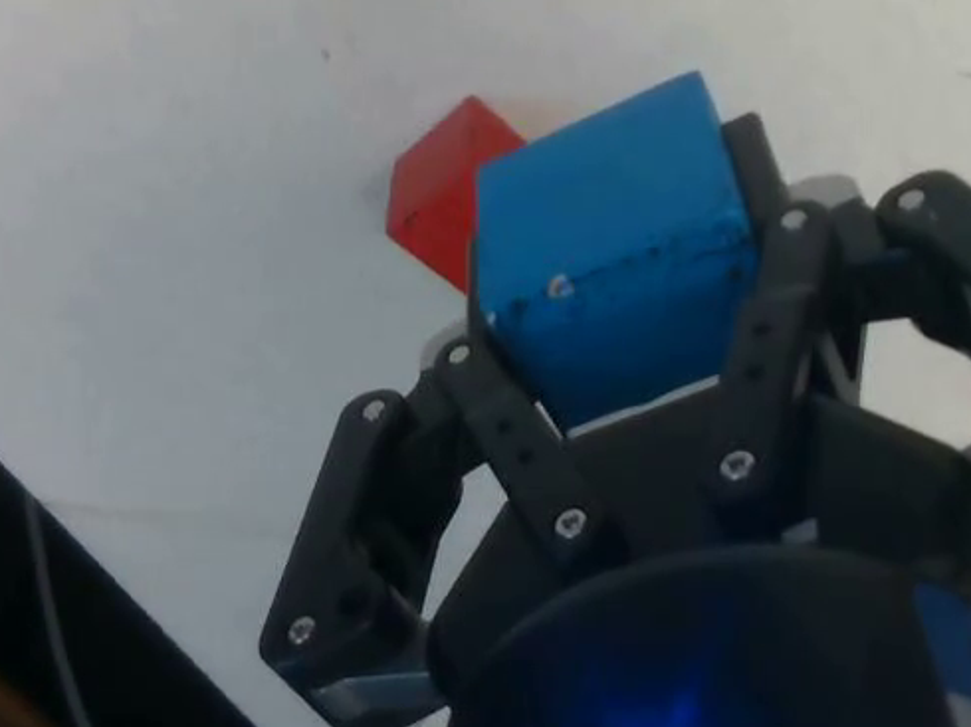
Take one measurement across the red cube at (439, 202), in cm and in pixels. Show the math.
True size: about 7.0 cm
Endpoints: (417, 259), (480, 101)
Apparent size = sqrt((480 - 417)^2 + (259 - 101)^2) = 170 px
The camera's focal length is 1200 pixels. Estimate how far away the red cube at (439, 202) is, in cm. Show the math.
Depth = focal length * true size / apparent size = 1200 * 7.0 / 170 = 49.4 cm
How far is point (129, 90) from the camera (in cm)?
50.7
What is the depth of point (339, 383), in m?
0.629
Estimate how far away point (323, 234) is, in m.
0.557
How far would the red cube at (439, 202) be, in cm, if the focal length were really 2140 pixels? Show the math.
Depth = focal length * true size / apparent size = 2140 * 7.0 / 170 = 88.1 cm
